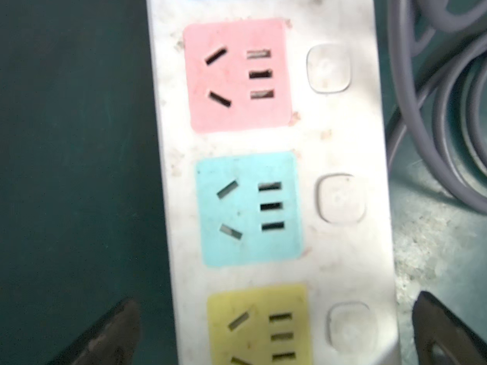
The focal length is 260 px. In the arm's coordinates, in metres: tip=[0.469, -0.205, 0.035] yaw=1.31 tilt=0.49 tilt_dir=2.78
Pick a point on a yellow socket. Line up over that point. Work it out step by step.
Yellow socket: pixel (259, 339)
Where the gripper would land: (265, 314)
Offset right in the picture ≈ -0.002 m
Offset up in the picture ≈ -0.004 m
Picture right, in the arm's axes = (cos(yaw), sin(yaw)) = (cos(1.31), sin(1.31)) = (0.258, 0.966)
Picture up, in the arm's axes = (-sin(yaw), cos(yaw)) = (-0.966, 0.258)
Move = offset right × picture right + offset up × picture up = -0.002 × (0.258, 0.966) + (-0.004) × (-0.966, 0.258) = (0.003, -0.003) m
Goal = tip + move = (0.469, -0.205) + (0.003, -0.003) = (0.472, -0.208) m
Distance to move = √(0.003² + (-0.003)²) = 0.004 m
Lined up already (within 0.02 m)? 0.004 < 0.02, so yes
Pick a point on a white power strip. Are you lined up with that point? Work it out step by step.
White power strip: pixel (341, 135)
Where the gripper would land: (265, 314)
Offset right in the picture ≈ 0.025 m
Offset up in the picture ≈ 0.060 m
Picture right, in the arm's axes = (cos(yaw), sin(yaw)) = (cos(1.31), sin(1.31)) = (0.258, 0.966)
Picture up, in the arm's axes = (-sin(yaw), cos(yaw)) = (-0.966, 0.258)
Move = offset right × picture right + offset up × picture up = 0.025 × (0.258, 0.966) + 0.060 × (-0.966, 0.258) = (-0.052, 0.040) m
Goal = tip + move = (0.469, -0.205) + (-0.052, 0.040) = (0.417, -0.165) m
Distance to move = √((-0.052)² + 0.040²) = 0.066 m
Lined up (within 0.02 m)? 0.066 ≥ 0.02, so no
